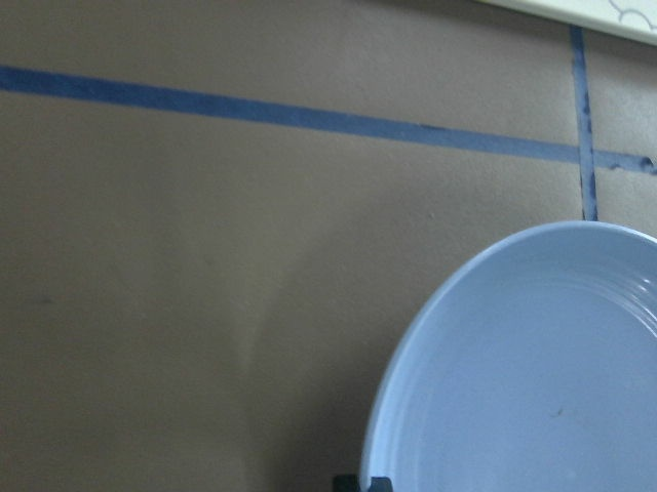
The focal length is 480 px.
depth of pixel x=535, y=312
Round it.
About 21 cm
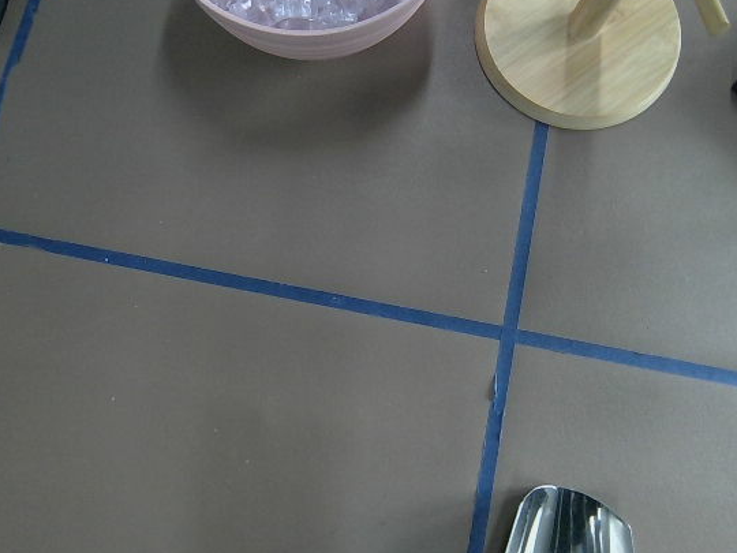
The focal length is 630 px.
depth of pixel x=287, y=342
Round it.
About 43 cm
